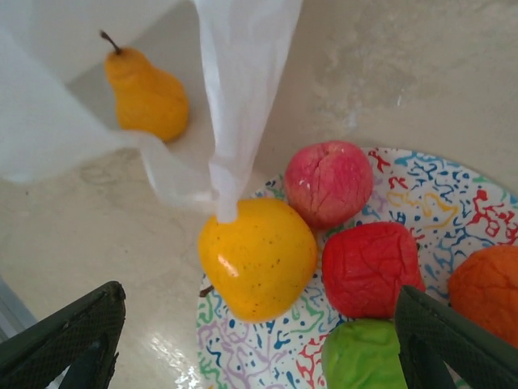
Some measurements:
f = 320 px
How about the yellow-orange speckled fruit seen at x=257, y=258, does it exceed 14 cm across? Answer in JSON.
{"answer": false}
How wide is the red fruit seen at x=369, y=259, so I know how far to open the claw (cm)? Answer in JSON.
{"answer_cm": 5.5}
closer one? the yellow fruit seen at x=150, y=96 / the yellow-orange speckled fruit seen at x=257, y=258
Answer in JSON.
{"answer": "yellow-orange speckled fruit"}
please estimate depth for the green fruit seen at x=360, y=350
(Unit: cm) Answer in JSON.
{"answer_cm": 16.5}
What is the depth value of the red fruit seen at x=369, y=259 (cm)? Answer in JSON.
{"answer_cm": 18.0}
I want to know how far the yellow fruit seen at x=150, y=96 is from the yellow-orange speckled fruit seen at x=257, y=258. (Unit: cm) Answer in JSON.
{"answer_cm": 17.1}
